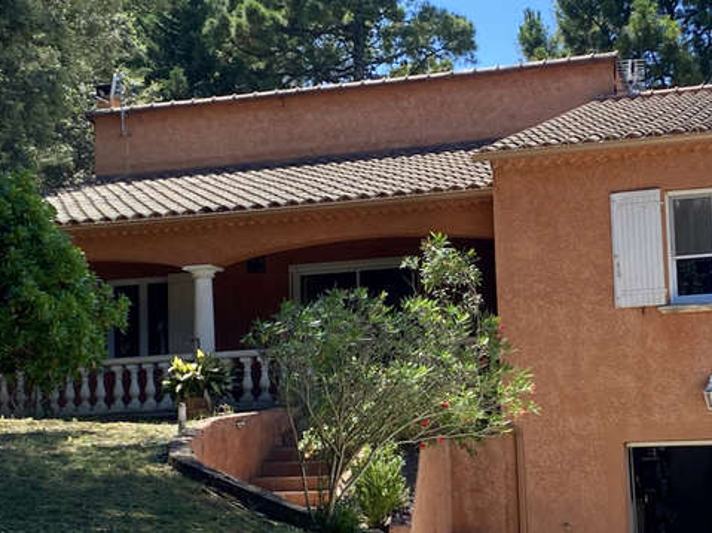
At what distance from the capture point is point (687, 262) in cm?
1443

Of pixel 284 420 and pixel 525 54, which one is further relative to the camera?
pixel 525 54

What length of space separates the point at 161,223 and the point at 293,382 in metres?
6.28

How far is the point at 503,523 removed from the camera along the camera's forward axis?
47.8 feet

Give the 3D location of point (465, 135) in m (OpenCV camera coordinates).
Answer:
(1.78, -2.11, 20.52)

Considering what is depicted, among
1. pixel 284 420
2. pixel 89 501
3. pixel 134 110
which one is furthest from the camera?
pixel 134 110

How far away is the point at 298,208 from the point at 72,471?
18.1 feet

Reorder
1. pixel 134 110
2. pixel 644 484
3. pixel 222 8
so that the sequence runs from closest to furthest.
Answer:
pixel 644 484, pixel 134 110, pixel 222 8

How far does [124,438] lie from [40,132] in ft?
20.0

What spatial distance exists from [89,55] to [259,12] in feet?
43.5

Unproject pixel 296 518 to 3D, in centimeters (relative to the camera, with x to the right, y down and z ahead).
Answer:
(-56, 238, 1196)

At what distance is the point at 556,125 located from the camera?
16322mm

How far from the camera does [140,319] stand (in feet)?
66.2

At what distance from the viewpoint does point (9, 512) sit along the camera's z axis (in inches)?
420

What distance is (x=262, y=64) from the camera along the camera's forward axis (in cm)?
3512

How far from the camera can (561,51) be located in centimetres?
3558

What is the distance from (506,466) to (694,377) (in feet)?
7.89

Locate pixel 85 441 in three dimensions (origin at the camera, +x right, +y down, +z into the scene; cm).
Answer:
(-298, 194, 1417)

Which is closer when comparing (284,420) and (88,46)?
(284,420)

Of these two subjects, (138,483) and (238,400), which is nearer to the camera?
(138,483)

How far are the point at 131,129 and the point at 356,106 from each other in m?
4.05

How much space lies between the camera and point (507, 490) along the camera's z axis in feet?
48.0

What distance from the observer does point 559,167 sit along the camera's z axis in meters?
14.8
